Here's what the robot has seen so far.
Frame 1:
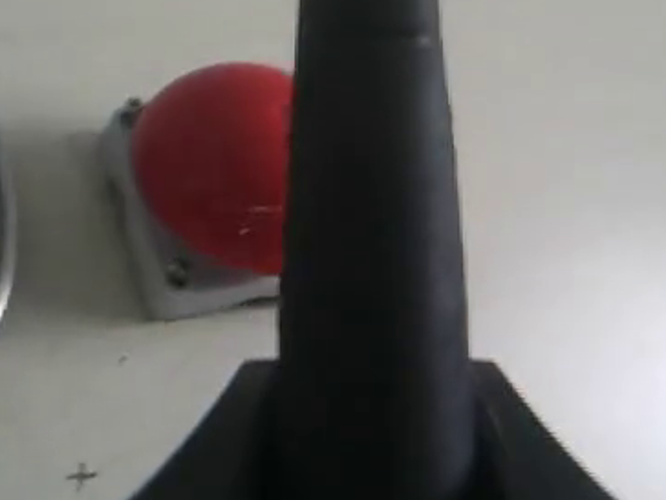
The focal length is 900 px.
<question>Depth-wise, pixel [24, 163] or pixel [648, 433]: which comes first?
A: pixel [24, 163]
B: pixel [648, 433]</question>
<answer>A</answer>
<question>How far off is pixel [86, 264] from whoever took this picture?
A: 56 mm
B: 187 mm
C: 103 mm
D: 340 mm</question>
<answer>D</answer>
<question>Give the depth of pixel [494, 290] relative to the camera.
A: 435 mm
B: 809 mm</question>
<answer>A</answer>
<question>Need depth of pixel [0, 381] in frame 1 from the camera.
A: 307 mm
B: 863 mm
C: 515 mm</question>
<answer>A</answer>
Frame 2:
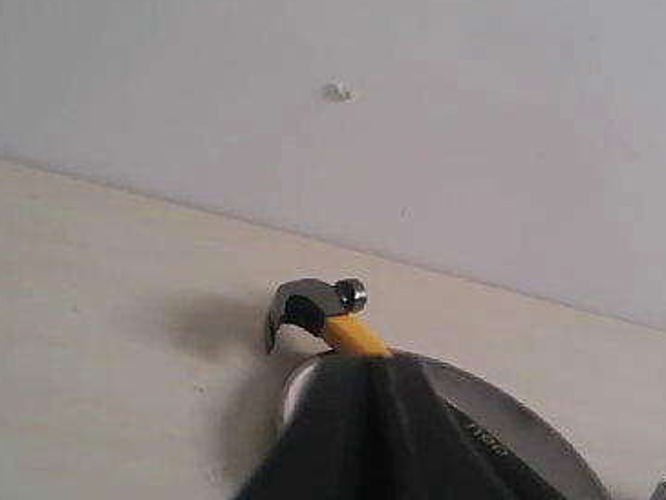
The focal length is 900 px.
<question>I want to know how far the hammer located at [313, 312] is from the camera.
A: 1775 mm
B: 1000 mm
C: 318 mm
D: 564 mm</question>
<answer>D</answer>
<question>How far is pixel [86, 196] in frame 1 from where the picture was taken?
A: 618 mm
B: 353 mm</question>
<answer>B</answer>
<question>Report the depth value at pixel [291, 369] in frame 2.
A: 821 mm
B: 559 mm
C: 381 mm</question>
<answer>B</answer>
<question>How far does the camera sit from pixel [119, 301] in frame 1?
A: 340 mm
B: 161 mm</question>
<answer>A</answer>
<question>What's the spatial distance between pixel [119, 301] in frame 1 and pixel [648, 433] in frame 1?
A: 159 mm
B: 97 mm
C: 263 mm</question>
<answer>C</answer>
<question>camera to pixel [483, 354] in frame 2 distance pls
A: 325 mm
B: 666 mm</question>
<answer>B</answer>
